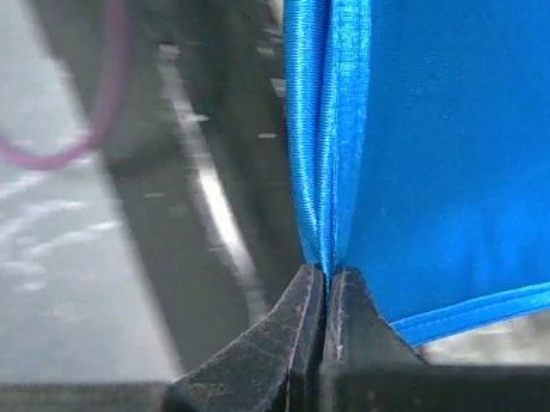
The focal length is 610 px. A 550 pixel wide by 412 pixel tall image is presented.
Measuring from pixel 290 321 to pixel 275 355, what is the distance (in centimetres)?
1.6

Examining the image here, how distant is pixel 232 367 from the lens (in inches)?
3.34

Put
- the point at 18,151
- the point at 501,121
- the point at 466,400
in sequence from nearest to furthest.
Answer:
the point at 466,400
the point at 501,121
the point at 18,151

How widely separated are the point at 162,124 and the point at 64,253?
89mm

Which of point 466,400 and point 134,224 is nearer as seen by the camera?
point 466,400

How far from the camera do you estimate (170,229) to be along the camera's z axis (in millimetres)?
328

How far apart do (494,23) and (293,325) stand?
19.9cm

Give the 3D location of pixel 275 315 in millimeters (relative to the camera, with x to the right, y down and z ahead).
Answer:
(0, 19, 108)

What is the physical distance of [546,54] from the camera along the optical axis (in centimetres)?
24.9

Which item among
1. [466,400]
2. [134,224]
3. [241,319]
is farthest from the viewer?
[134,224]

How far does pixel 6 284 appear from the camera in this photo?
0.36 m

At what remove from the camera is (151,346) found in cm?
32.8

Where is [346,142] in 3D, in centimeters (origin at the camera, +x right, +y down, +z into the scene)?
(1.7, -1.5, 14.2)

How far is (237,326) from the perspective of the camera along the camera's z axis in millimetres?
314

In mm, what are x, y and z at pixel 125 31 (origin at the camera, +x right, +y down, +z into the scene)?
(-80, -95, 344)

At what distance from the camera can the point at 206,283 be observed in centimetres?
32.1

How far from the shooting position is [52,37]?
357 millimetres

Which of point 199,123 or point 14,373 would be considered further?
point 14,373

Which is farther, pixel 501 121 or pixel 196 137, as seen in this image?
pixel 196 137

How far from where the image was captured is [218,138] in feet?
1.07

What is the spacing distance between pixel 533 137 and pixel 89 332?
0.25m

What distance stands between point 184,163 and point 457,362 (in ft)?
0.56

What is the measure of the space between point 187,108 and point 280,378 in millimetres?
266
